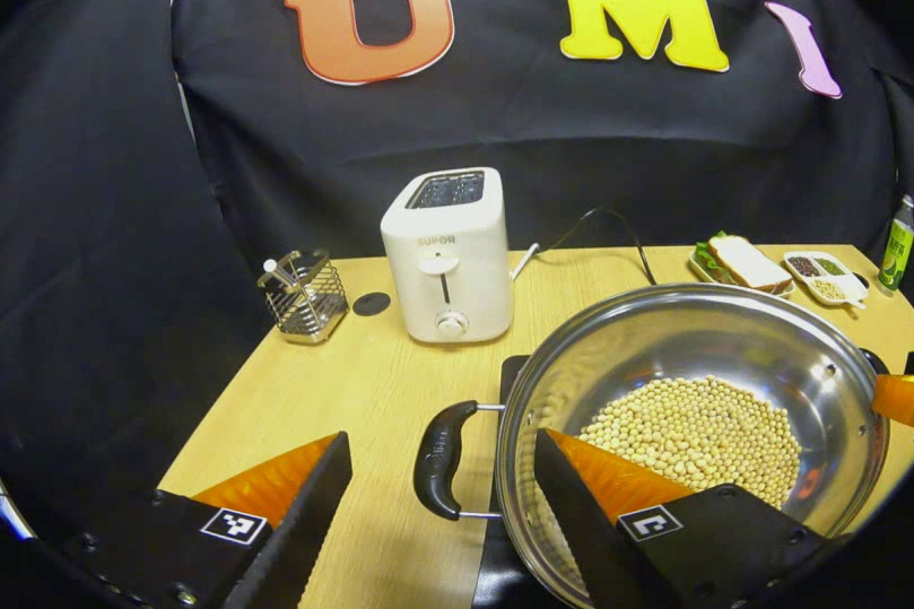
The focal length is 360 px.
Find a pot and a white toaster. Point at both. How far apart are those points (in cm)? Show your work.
Pot: pixel (670, 330), depth: about 23.1 cm
White toaster: pixel (444, 220), depth: about 30.4 cm
Difference across the image: about 19.6 cm
Depth difference = 30.4 - 23.1 = 7.3 cm
Straight-line distance = sqrt(difference across the image^2 + depth difference^2) = sqrt(19.6^2 + 7.3^2) = 20.9 cm
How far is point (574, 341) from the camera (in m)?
0.213
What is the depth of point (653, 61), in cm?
41.7
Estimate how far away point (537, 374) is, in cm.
19.2
